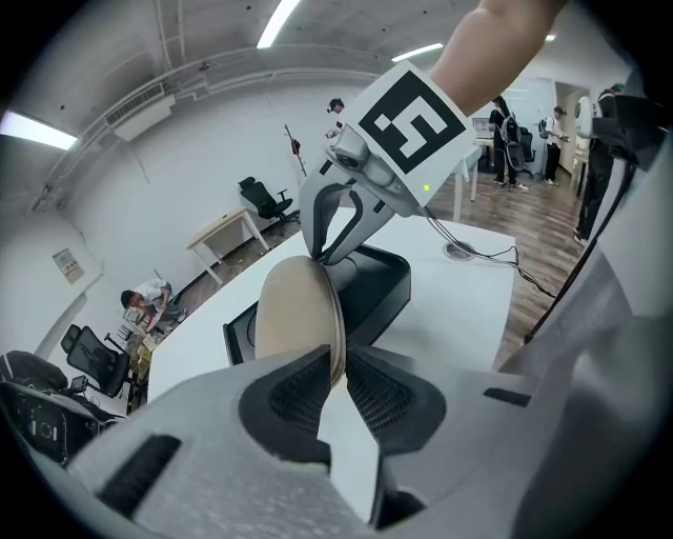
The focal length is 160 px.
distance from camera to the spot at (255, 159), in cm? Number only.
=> 260.8
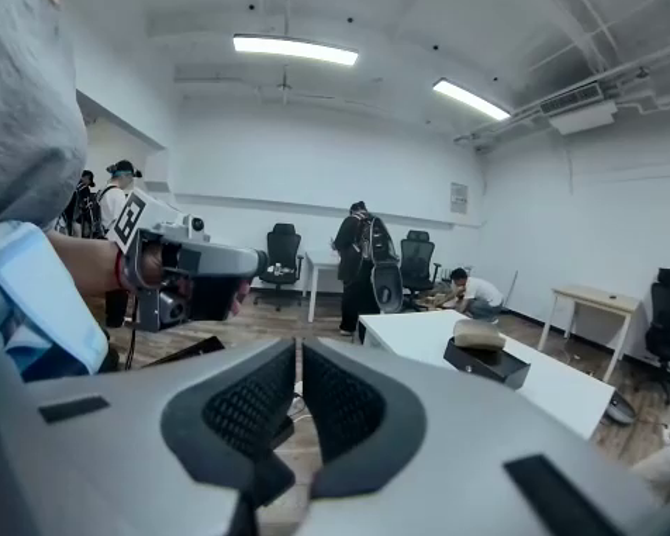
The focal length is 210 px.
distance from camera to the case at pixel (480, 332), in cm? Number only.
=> 65.0
